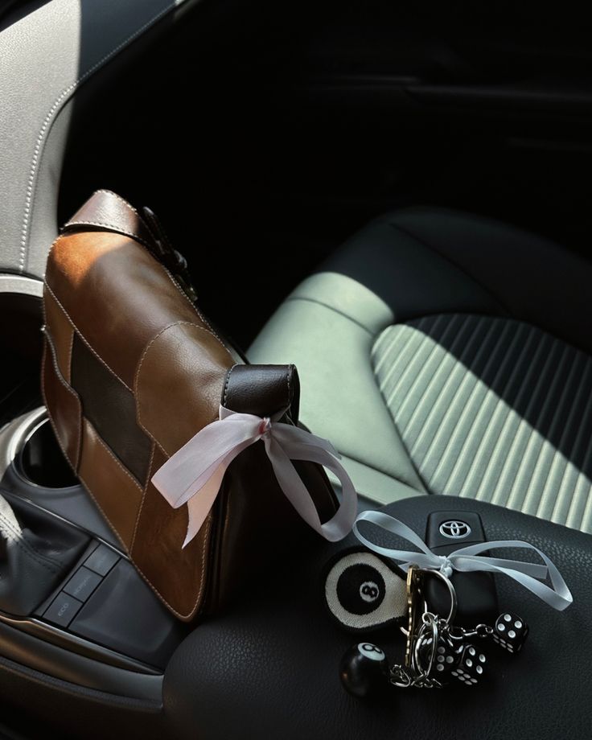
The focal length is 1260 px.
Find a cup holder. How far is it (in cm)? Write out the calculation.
Pixel: (44, 459)
Endpoints: (30, 430), (58, 487)
Size in pixels = sqrt((58 - 30)^2 + (487 - 430)^2) = 64 px
Actual size ≈ 5.2 cm
Depth = focal length * actual size / size in pixels = 1260 * 5.2 / 64 = 102.4 cm
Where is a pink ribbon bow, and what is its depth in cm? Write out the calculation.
Pixel: (281, 450)
Endpoints: (166, 461), (350, 480)
Size in pixels = sqrt((350 - 166)^2 + (480 - 461)^2) = 185 px
Actual size ≈ 10.9 cm
Depth = focal length * actual size / size in pixels = 1260 * 10.9 / 185 = 74.2 cm
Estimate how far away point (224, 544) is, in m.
0.768
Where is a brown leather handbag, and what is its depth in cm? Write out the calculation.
Pixel: (158, 403)
Endpoints: (80, 210), (232, 589)
Size in pixels = sqrt((232 - 80)^2 + (589 - 210)^2) = 408 px
Actual size ≈ 27.5 cm
Depth = focal length * actual size / size in pixels = 1260 * 27.5 / 408 = 84.9 cm
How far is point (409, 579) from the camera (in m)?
0.768
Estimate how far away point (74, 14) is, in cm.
112.7
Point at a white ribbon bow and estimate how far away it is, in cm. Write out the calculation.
Pixel: (470, 560)
Endpoints: (353, 528), (569, 589)
Size in pixels = sqrt((569 - 353)^2 + (589 - 528)^2) = 224 px
Actual size ≈ 13.8 cm
Depth = focal length * actual size / size in pixels = 1260 * 13.8 / 224 = 77.6 cm
